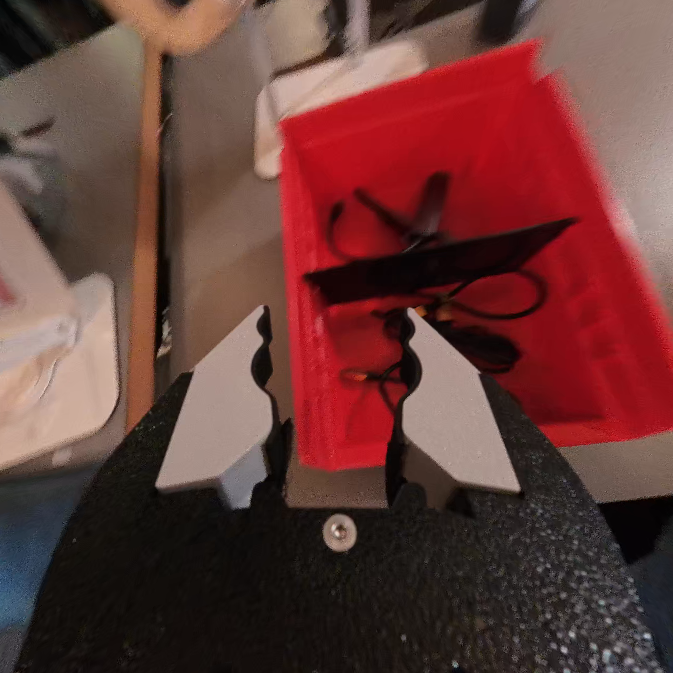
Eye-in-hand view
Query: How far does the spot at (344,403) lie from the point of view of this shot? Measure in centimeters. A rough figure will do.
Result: 27cm.
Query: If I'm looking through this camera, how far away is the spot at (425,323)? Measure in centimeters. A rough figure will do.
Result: 12cm.
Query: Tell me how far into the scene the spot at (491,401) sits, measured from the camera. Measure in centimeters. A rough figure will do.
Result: 8cm.
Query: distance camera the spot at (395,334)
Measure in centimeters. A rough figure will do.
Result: 28cm.
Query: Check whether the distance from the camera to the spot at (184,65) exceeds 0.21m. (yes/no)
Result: Yes.
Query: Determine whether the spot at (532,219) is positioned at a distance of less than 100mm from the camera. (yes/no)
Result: No.
